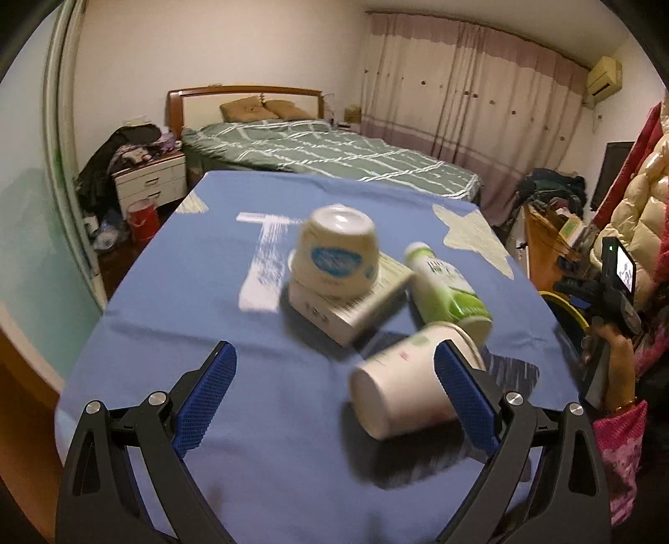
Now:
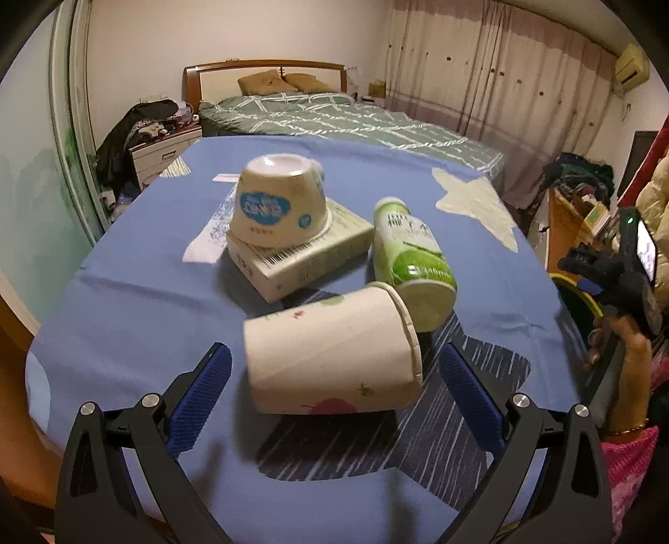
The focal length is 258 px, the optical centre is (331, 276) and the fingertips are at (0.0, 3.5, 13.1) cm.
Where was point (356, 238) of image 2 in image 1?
[403, 283]
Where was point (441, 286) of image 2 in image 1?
[485, 321]
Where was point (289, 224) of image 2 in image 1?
[359, 276]
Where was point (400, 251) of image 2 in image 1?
[449, 295]
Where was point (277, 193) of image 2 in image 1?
[351, 249]
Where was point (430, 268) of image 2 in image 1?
[474, 307]
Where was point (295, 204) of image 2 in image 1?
[365, 258]
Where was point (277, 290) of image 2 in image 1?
[353, 335]
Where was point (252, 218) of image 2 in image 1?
[326, 271]
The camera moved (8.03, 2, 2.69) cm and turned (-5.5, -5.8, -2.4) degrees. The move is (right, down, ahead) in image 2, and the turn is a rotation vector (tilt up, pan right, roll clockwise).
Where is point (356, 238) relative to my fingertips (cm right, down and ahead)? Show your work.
Same point in image 1: (403, 283)
Lens distortion: small
Corrected for the turn = (403, 283) rotated by (5.5, 5.8, 2.4) degrees = (432, 262)
Parallax in x = 432 − 356 = 76 px
Pixels from centre = 432 − 331 = 101 px
Depth = (focal length × move right − pixels from centre × move ahead) ÷ parallax = (258 × 8.03 − 101 × 2.69) ÷ 76 = (2071.74 − 271.69) ÷ 76 = 1800.05 ÷ 76 = 23.7 cm
Right of the camera = (x − centre x) × depth ÷ focal length = (356 − 331) × 23.7 ÷ 258 = 2.3 cm
Down from the camera = (y − centre y) × depth ÷ focal length = (238 − 276) × 23.7 ÷ 258 = -3.5 cm
From the fingertips = (right, down, depth) − fingertips = (2.3, -3.5, 23.7) − (0.0, 3.5, 13.1) = (2.3, -7.0, 10.6) cm
Is that point where the fingertips would close? no
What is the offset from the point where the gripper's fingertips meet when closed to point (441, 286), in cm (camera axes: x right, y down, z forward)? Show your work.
Same point in image 1: (485, 321)
Lens distortion: too large to triangulate
Depth ≈ 15.7 cm
Right of the camera ≈ 7.1 cm
Down from the camera ≈ 0.7 cm
From the fingertips = (right, down, depth) − fingertips = (7.1, 0.7, 15.7) − (0.0, 3.5, 13.1) = (7.1, -2.8, 2.6) cm
Is that point where the fingertips would close? no
